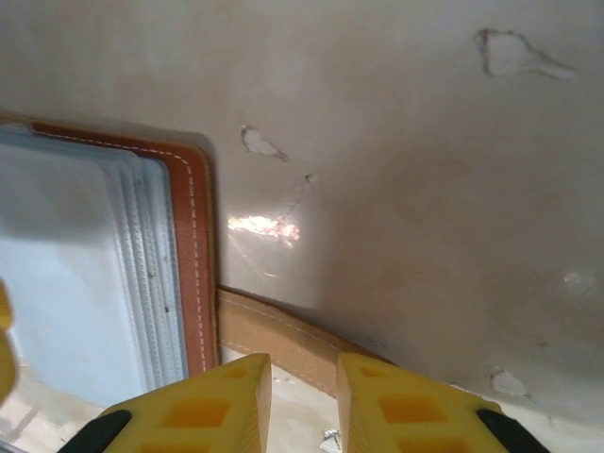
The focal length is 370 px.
The surface at [249, 42] appears at a camera distance of 7.8cm.
From the viewpoint of this photo, the surface at [250, 96] is 8.2cm away.
The range from the camera to the surface at [124, 52] is 8.9cm.
The camera sees the surface at [408, 127] at a depth of 7.3cm.
Measured in 3D, the distance from the surface at [124, 52] to the surface at [250, 96] is 3.5cm.
The surface at [579, 226] sits 6.9cm from the camera.
Relative to the camera, the surface at [157, 352] sits at a depth of 11.5cm.
